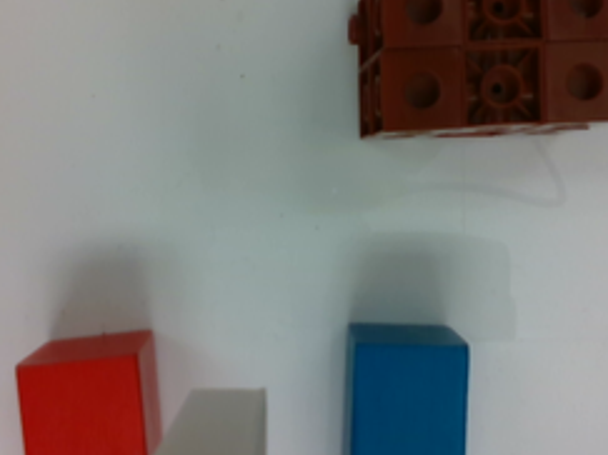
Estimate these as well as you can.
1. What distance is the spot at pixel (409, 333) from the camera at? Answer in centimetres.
The spot at pixel (409, 333) sits about 20.2cm away.
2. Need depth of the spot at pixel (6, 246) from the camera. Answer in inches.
Its depth is about 8.2in.
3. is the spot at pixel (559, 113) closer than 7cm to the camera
Nope.
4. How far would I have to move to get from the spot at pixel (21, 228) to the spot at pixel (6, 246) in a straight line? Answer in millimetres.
Approximately 6mm.
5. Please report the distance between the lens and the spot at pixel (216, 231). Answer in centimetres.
Estimated at 21.2cm.
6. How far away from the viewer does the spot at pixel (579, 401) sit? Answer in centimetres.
22.1cm or so.
